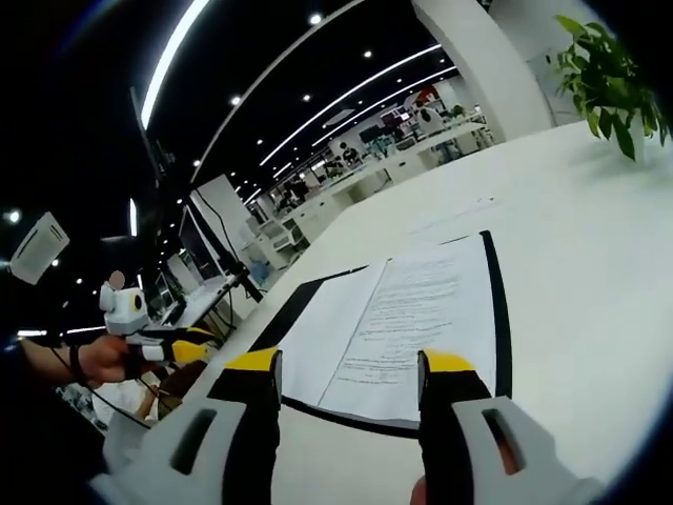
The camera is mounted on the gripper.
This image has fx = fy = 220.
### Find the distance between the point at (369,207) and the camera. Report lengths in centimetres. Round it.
95 cm.

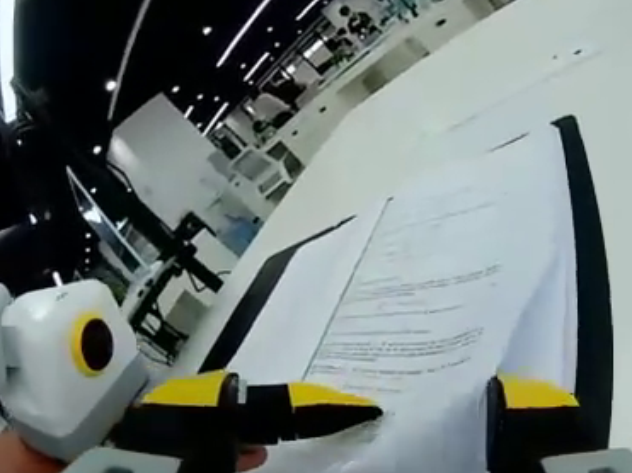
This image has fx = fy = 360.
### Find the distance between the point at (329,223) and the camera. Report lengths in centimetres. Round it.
49 cm.

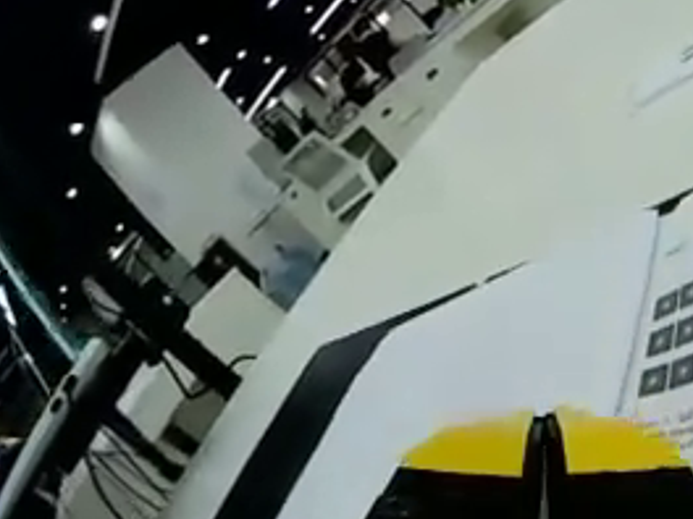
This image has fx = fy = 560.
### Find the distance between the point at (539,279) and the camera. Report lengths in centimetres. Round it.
21 cm.

